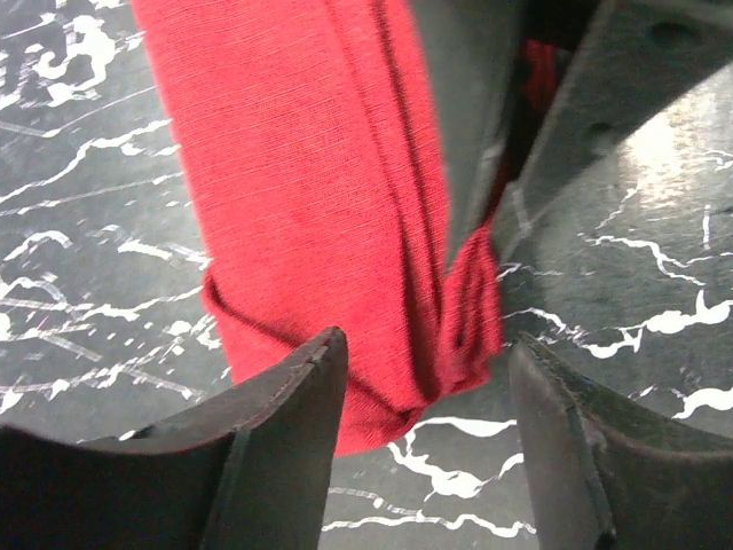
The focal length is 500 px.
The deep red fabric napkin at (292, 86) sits 12.2 centimeters from the gripper's fingertips.
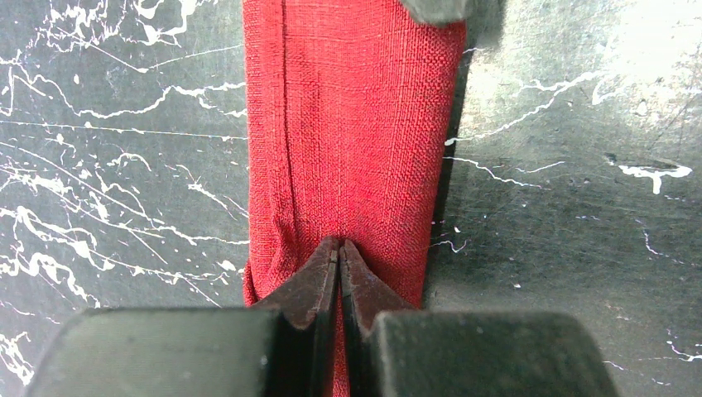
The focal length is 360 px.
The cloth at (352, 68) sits 6.9 centimeters from the gripper's fingertips.
